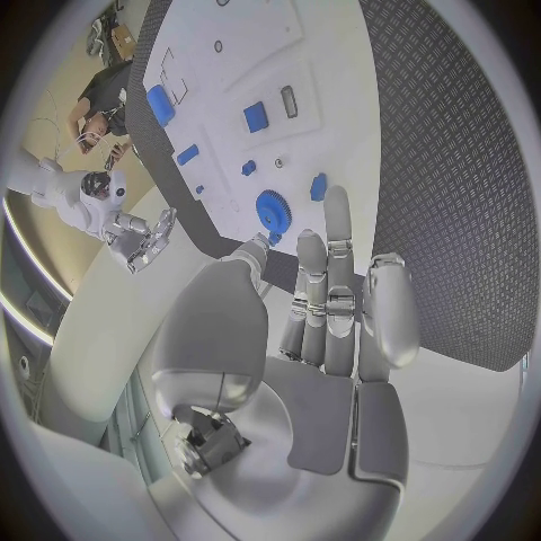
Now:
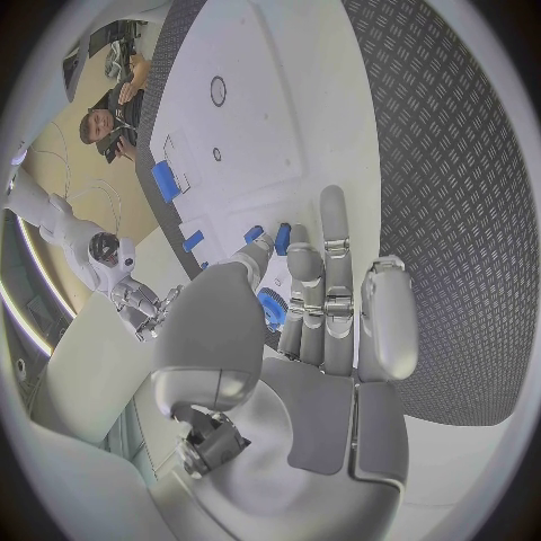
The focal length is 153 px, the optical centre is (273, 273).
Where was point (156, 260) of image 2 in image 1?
[150, 223]
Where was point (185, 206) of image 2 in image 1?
[179, 129]
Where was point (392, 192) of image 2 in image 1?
[383, 50]
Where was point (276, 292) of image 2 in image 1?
[276, 190]
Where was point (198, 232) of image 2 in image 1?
[193, 146]
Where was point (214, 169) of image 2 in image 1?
[214, 65]
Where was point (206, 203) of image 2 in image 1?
[203, 109]
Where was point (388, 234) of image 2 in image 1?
[386, 89]
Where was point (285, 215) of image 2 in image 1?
[286, 82]
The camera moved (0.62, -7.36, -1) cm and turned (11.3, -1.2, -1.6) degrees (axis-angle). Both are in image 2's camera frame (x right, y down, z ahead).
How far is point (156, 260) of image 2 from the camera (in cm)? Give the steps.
Same point in image 1: (150, 223)
Lens distortion: too large to triangulate
Depth by eye: about 118.3 cm
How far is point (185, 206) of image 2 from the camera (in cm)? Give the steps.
Same point in image 1: (179, 129)
Lens distortion: too large to triangulate
Depth by eye: about 26.2 cm
